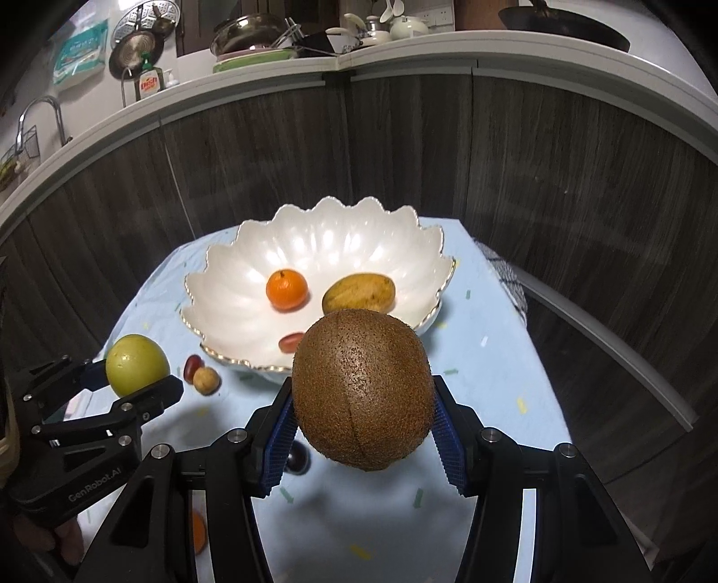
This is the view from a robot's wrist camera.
**Camera-wise, the brown kiwi at [362, 389] or the tan fruit at [207, 380], which is closer?**
The brown kiwi

**Need depth of the bowl at [225, 287] from the camera. Use metres.**
0.30 meters

**Guess how far the spot at [202, 282] is from the lens. Use metres.**
0.28 meters

**What is the depth value of the spot at [267, 300]? Use metres.**
0.31 meters

